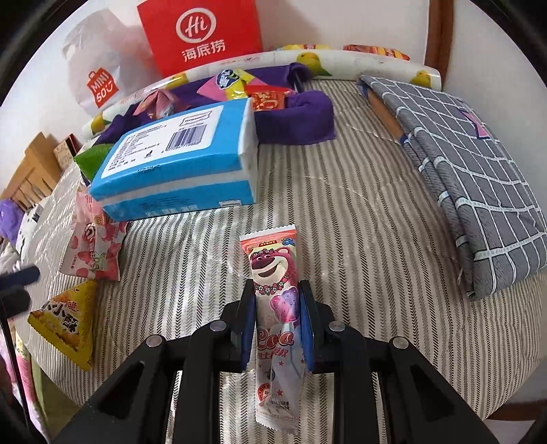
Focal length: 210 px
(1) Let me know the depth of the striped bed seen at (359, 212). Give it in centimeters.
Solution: about 15.6 cm
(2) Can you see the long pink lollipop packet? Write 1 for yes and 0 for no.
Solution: 1
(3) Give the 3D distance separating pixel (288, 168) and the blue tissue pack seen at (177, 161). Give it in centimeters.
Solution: about 10.0 cm
